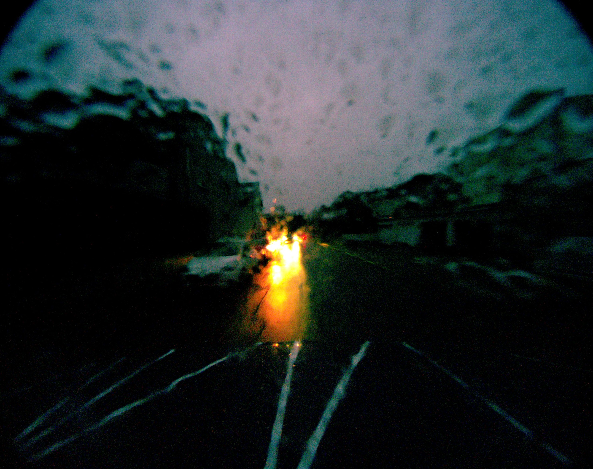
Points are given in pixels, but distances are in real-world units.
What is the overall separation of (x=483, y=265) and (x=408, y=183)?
27.8 metres

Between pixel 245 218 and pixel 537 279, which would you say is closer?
pixel 537 279

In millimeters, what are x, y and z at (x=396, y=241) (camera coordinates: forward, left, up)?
(20038, -9501, -396)

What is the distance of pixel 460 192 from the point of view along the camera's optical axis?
27254mm

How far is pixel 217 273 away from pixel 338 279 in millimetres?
4388

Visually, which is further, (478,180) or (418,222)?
(478,180)

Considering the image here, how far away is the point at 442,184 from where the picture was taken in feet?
89.6

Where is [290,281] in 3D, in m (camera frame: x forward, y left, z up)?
(7.37, 0.26, -1.56)

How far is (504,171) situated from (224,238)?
25239 mm

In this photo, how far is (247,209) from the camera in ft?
84.4

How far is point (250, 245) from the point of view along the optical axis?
335 inches

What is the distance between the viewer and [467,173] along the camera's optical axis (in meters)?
21.8

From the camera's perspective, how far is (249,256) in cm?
769

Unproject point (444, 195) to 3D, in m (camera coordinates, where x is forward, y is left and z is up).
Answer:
(26.17, -18.50, 5.19)

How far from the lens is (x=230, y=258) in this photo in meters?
6.19

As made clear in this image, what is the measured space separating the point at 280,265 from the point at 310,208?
4350 centimetres

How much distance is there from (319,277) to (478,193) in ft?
72.2

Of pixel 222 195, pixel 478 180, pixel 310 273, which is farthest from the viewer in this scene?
pixel 478 180

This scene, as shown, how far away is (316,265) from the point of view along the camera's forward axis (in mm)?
11290

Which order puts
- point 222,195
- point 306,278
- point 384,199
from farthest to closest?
point 384,199, point 222,195, point 306,278

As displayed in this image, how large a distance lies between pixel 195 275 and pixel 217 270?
0.56 m

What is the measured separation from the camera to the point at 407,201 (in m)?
28.5

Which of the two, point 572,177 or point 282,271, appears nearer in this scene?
point 572,177
